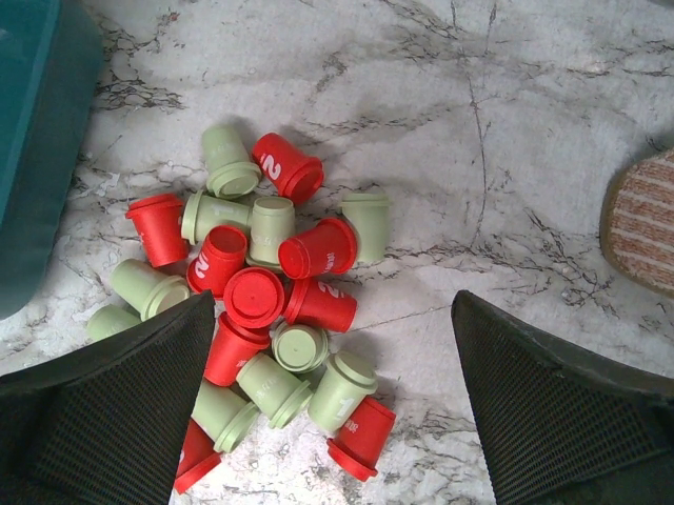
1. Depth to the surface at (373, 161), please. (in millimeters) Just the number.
293
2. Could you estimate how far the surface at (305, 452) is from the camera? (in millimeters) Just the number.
279
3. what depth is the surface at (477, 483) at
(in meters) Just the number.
0.276
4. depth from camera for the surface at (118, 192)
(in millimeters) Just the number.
292
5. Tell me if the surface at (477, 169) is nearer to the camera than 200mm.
no
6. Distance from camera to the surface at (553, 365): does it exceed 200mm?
no
